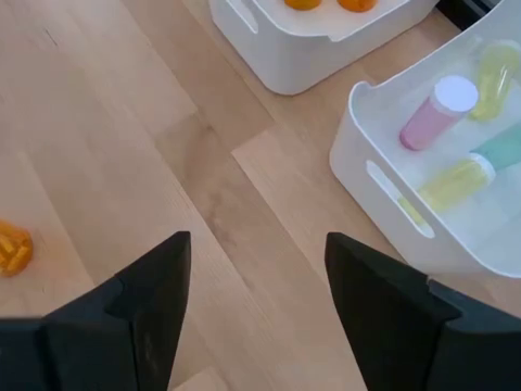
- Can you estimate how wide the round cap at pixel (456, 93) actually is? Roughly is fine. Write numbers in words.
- three centimetres
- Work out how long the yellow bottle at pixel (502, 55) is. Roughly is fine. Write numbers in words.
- six centimetres
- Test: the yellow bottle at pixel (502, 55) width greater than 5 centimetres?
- nope
